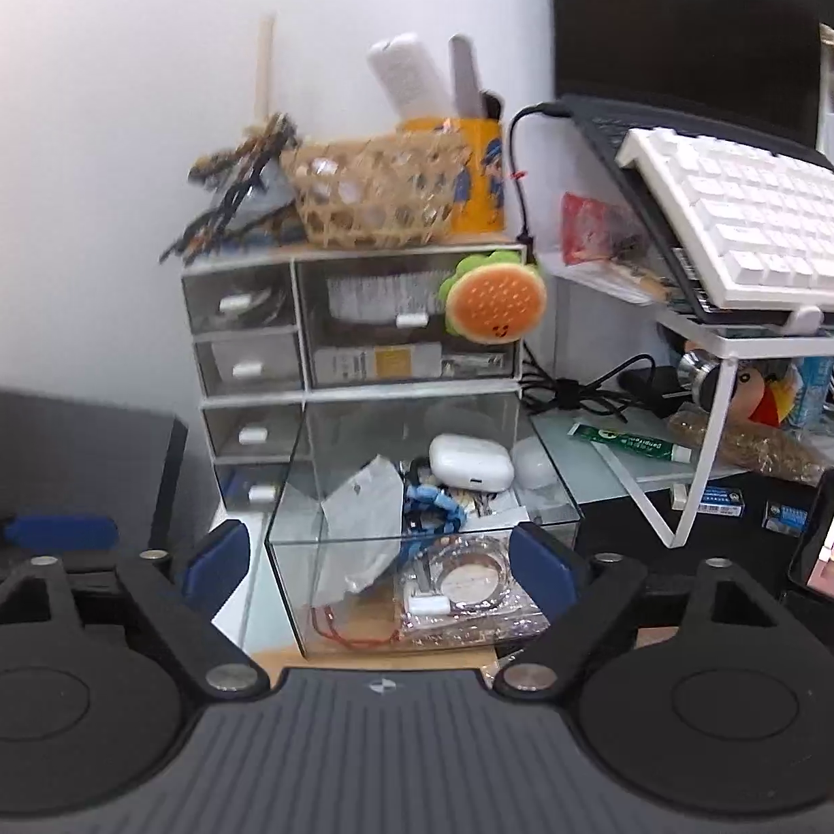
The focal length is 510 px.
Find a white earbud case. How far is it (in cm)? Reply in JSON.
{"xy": [470, 463], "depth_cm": 33.2}
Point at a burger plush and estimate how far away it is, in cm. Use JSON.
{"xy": [493, 301], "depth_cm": 28.5}
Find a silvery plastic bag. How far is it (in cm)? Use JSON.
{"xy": [362, 512], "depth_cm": 32.7}
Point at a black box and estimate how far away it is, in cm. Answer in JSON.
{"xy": [50, 453], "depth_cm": 42.7}
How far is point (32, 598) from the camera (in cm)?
6.9
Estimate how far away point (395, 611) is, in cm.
23.8
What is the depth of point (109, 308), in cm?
45.9
